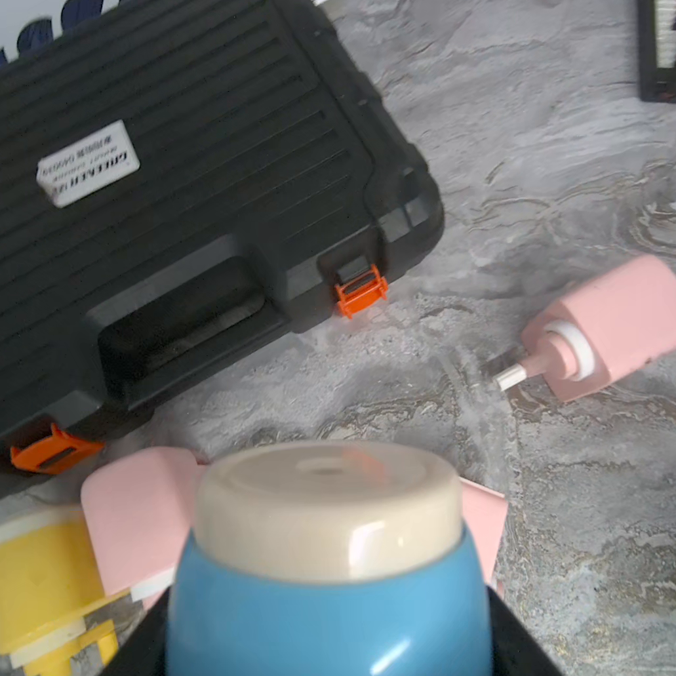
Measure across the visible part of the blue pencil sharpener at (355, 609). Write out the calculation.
Real size ≈ 5.2 cm
Edges: (168, 609), (488, 609)
Apparent size = 488 - 168 = 320 px
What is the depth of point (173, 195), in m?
0.286
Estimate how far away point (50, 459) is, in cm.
28.1
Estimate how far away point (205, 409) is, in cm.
33.0
